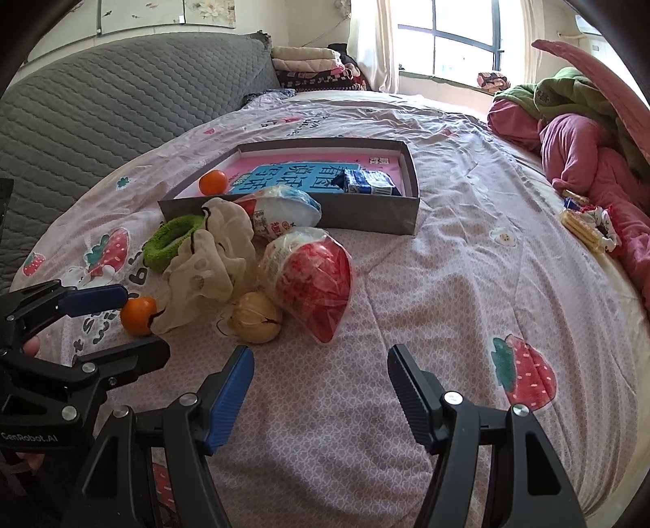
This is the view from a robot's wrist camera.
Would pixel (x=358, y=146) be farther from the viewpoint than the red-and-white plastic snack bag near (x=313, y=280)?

Yes.

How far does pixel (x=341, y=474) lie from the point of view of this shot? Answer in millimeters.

96 mm.

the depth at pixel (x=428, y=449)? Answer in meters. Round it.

0.06 m.

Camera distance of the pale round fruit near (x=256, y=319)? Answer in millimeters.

144 mm.

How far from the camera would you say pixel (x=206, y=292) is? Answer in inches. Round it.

5 in.

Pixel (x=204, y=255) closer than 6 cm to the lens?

No.

